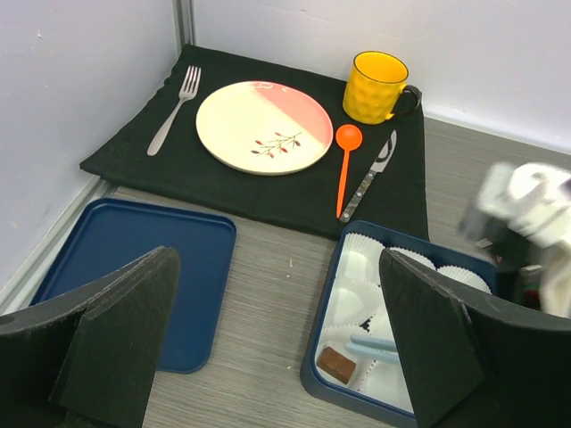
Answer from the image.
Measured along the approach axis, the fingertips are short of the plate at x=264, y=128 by three hundred sixty-two millimetres.
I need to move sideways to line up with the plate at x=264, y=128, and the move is twenty-six millimetres left.
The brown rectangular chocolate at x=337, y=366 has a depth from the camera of three hundred forty millimetres.
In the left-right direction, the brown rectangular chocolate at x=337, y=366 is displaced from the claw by fifty-four millimetres right.
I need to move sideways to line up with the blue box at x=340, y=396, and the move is fifty millimetres right.
